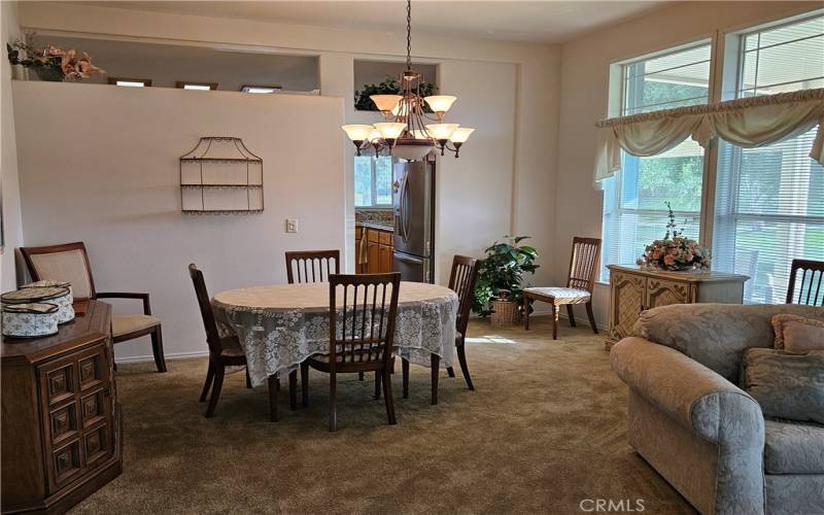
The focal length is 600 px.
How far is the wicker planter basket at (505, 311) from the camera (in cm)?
614.5
